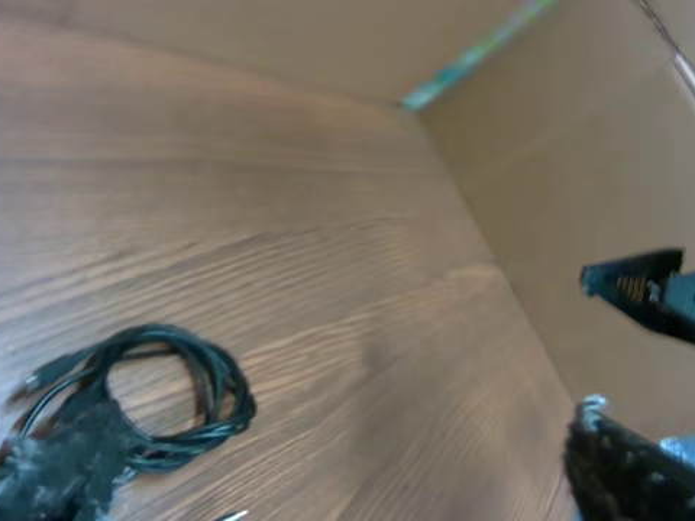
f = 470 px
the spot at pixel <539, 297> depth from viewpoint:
951 millimeters.
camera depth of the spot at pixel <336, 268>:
600 millimeters.
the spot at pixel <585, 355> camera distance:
913 millimeters.
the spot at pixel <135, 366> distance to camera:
366 millimeters.
